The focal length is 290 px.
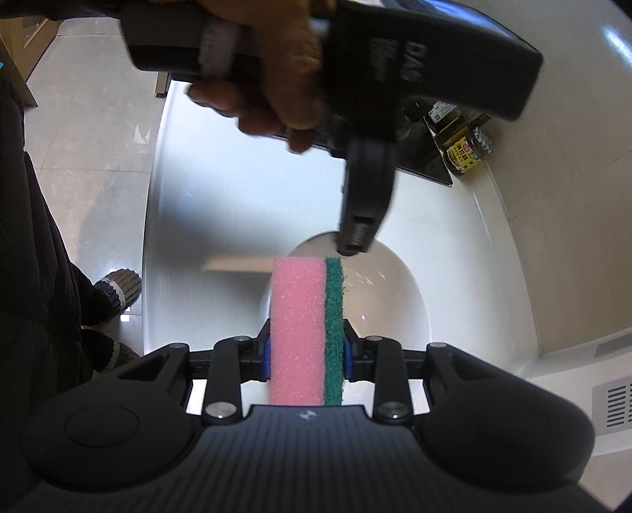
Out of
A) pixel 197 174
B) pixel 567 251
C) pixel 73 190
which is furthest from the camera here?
pixel 73 190

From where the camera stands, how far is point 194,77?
12.1cm

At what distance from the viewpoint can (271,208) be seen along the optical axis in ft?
1.033

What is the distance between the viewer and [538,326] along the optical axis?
0.421 meters

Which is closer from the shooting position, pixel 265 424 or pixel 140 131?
pixel 265 424

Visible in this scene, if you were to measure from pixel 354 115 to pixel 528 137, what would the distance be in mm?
553

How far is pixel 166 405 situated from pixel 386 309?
9.86 inches

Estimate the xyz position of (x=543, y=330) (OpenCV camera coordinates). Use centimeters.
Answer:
(42.6, 13.2, 41.1)

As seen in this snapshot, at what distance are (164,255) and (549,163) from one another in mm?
616

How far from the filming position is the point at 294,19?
8.5 centimetres

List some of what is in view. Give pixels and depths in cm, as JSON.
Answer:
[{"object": "pink sponge", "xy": [296, 332], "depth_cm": 11.7}]

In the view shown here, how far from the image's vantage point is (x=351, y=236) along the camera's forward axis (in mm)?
152

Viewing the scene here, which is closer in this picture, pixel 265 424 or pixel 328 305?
pixel 265 424

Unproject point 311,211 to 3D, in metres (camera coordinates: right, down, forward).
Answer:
(0.003, -0.052, 0.339)

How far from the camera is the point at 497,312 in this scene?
456 mm

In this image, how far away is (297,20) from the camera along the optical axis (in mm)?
85

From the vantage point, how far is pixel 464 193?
1.749 feet

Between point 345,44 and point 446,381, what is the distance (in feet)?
0.368
